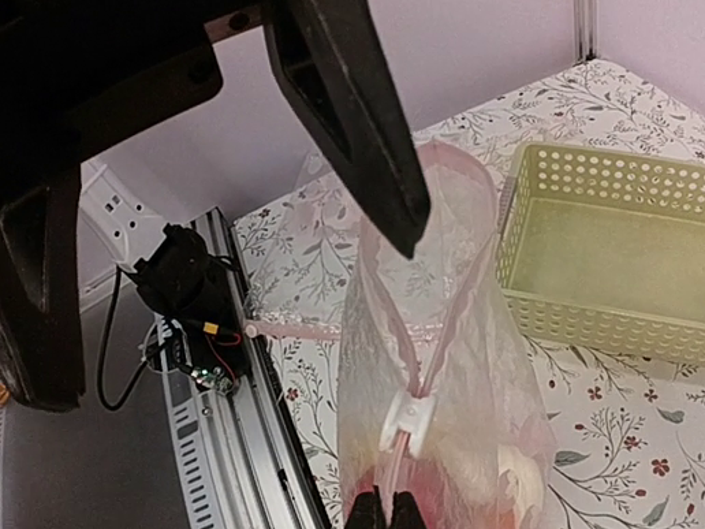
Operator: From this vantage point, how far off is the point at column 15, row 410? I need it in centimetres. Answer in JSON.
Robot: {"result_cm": 57.8}
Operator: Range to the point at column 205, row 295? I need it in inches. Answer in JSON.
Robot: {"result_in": 20.3}
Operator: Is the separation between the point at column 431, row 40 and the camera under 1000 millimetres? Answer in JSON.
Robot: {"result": true}
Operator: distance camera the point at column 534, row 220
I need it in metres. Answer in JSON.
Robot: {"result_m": 0.512}
